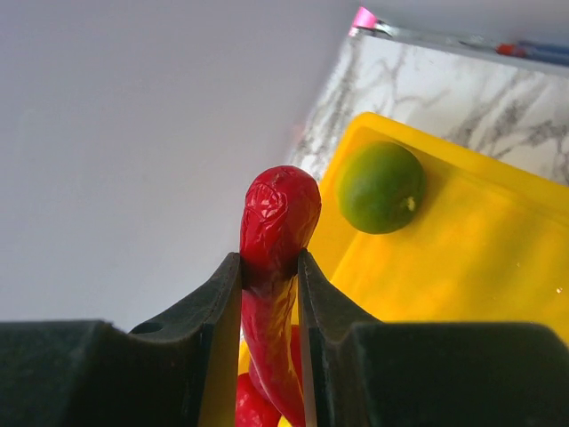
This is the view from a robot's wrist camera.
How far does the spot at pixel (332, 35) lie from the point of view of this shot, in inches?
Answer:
around 17.0 inches
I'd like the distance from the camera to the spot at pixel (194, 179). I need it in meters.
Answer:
around 0.455 meters
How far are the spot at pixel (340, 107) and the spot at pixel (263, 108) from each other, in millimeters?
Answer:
around 97 millimeters
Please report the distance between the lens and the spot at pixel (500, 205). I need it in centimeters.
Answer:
around 23.9 centimeters
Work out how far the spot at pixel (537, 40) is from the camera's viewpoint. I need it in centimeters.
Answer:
around 26.5 centimeters
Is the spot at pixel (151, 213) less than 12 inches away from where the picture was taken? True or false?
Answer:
false
